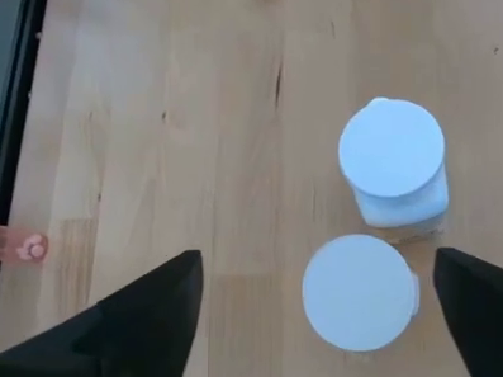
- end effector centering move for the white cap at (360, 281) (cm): right 2, down 3
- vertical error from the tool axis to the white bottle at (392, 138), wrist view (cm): up 2
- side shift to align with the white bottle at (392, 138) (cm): right 3
